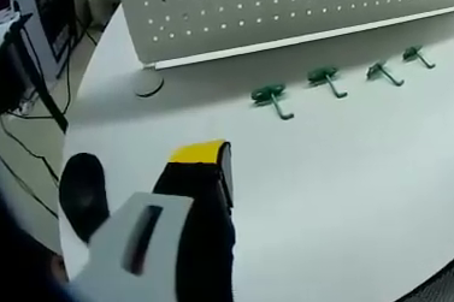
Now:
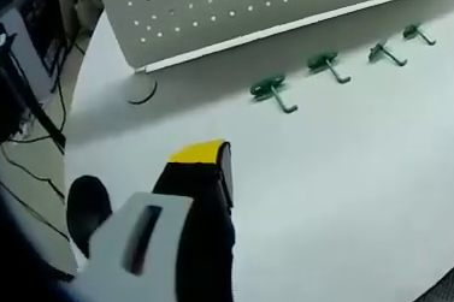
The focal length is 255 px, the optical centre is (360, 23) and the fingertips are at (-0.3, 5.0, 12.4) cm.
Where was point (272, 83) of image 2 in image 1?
[273, 91]
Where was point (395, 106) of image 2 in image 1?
[389, 123]
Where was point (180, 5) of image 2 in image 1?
[193, 10]
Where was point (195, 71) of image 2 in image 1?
[202, 73]
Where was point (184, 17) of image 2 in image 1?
[196, 22]
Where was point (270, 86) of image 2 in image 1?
[270, 93]
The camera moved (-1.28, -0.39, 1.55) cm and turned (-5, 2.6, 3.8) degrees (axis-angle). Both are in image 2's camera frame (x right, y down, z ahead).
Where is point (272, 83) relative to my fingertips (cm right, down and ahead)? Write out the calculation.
In image 1: (273, 91)
Lens distortion: small
Corrected for the turn = (273, 91) rotated by (5, -2.6, -3.8) degrees = (266, 74)
Parallax in y = 74 - 83 = -9 px, too small to triangulate
Depth by eye ≈ 26.5 cm
Right of the camera ≈ -9.7 cm
Down from the camera ≈ 6.6 cm
From the fingertips = (right, down, depth) - fingertips = (-9.7, 6.6, 26.5) - (-0.3, 5.0, 12.4) = (-9.4, 1.6, 14.1) cm
Between the fingers? no
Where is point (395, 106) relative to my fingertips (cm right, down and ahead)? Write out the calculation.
In image 1: (389, 123)
Lens distortion: small
Corrected for the turn = (389, 123) rotated by (5, -2.6, -3.8) degrees = (382, 96)
Parallax in x = 382 - 395 = -13 px
Pixels from centre = 382 - 360 = 22 px
Depth = (focal length * move right - pixels from centre * move ahead) / parallax = (255 * (-1.28) - 22 * 1.55) / (-13) = (-326.4 - 34.1) / (-13) = -360.5 / (-13) = 27.7 cm
Right of the camera ≈ 4.0 cm
Down from the camera ≈ 9.4 cm
From the fingertips = (right, down, depth) - fingertips = (4.0, 9.4, 27.7) - (-0.3, 5.0, 12.4) = (4.3, 4.4, 15.3) cm
Between the fingers? no
